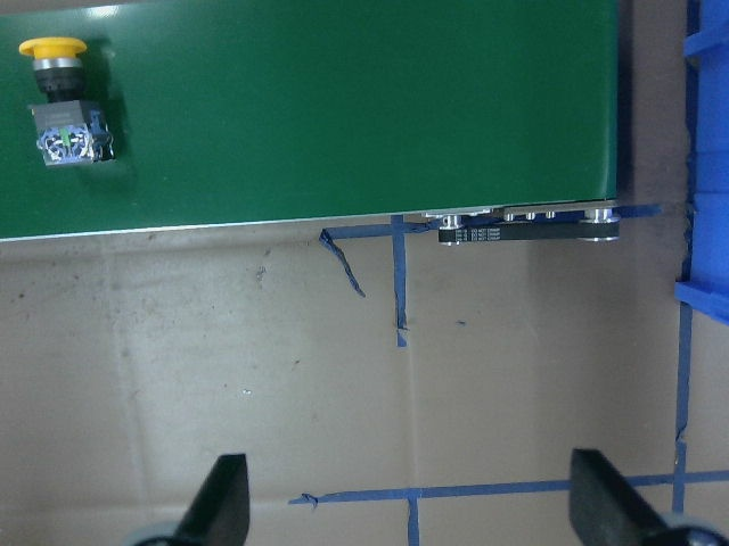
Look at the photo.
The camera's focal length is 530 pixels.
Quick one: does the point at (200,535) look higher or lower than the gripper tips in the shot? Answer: lower
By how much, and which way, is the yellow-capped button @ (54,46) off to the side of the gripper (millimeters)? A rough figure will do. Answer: 215 to the left
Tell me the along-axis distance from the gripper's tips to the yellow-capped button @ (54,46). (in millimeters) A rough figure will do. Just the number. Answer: 201
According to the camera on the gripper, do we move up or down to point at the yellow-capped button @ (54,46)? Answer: up
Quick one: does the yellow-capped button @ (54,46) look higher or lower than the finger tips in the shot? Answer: higher
